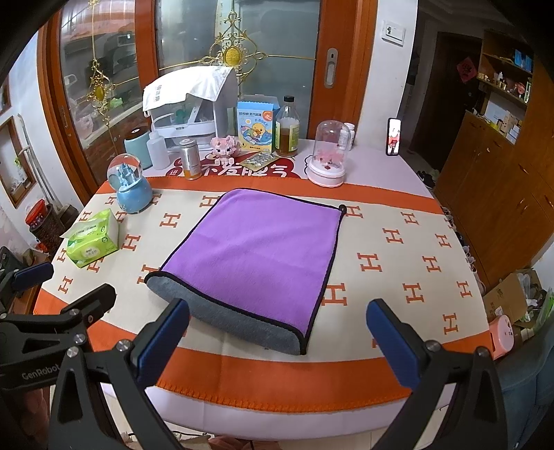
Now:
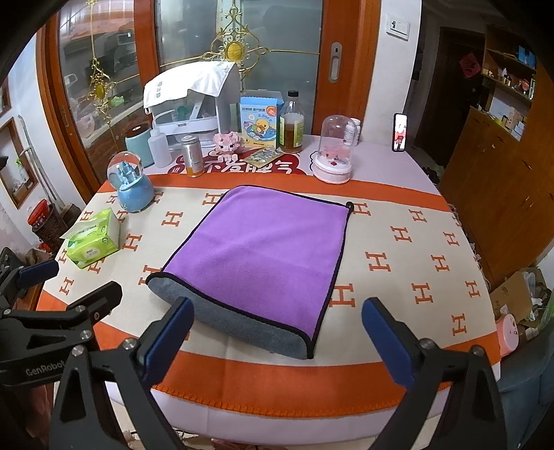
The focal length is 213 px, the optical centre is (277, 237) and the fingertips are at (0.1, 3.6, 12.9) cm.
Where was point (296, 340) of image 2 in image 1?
[290, 336]
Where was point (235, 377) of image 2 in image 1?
[231, 373]
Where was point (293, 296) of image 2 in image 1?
[288, 294]
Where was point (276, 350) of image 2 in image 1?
[270, 346]
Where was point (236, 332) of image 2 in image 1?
[232, 329]
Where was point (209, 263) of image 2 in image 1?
[206, 263]
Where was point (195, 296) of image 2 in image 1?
[192, 294]
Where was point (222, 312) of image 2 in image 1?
[219, 309]
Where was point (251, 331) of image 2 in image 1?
[247, 327]
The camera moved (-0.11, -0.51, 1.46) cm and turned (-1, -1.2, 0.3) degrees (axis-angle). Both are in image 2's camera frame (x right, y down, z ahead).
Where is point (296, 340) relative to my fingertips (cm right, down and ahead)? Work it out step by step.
Same point in image 1: (290, 336)
Lens distortion: small
Corrected for the turn = (290, 336) rotated by (1, 1.2, -0.3) degrees = (295, 332)
Disparity in y = 332 - 340 = -8 px, too small to triangulate
Depth: about 27.1 cm
Right of the camera: about 2.6 cm
Down from the camera: about 14.3 cm
Offset = (right, down, depth) - fingertips = (2.6, 14.3, 27.1) - (0.1, 3.6, 12.9) = (2.5, 10.7, 14.2) cm
Is that point where the fingertips would close? no
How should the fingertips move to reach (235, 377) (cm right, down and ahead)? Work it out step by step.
Same point in image 1: (231, 373)
Lens distortion: too large to triangulate
Depth: about 25.1 cm
Right of the camera: about -5.9 cm
Down from the camera: about 20.0 cm
Offset = (right, down, depth) - fingertips = (-5.9, 20.0, 25.1) - (0.1, 3.6, 12.9) = (-6.0, 16.4, 12.2) cm
Is that point where the fingertips would close? no
